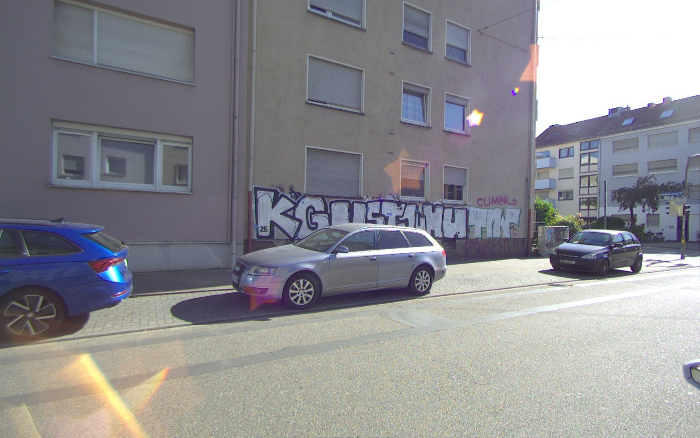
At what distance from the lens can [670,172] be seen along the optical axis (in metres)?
38.1

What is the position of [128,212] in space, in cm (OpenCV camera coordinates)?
(-546, -21, 875)

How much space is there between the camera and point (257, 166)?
10411 mm

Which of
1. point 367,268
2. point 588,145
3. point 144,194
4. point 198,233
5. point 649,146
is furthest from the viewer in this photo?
point 588,145

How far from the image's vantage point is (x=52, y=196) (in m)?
8.06

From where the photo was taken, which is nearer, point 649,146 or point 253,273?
point 253,273

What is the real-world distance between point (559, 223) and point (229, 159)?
15.8 m

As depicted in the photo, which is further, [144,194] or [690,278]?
[690,278]

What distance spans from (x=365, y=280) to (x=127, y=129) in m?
6.94

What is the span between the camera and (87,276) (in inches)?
192

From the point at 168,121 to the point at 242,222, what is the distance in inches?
121

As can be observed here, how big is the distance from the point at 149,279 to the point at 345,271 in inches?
175

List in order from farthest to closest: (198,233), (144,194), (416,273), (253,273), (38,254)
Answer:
(198,233) → (144,194) → (416,273) → (253,273) → (38,254)

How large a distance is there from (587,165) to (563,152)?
3.75 meters

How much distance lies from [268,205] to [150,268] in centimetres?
343

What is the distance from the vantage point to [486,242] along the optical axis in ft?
50.8

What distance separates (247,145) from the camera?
10.2 meters

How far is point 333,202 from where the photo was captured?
1168 centimetres

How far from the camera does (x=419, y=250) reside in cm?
791

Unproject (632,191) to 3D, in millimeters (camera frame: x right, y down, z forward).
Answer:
(26676, -2734, 34291)

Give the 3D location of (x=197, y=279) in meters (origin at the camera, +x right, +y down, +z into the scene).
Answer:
(-3.47, 1.25, 8.02)

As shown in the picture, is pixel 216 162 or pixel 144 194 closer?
pixel 144 194

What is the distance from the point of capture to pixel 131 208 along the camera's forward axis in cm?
878
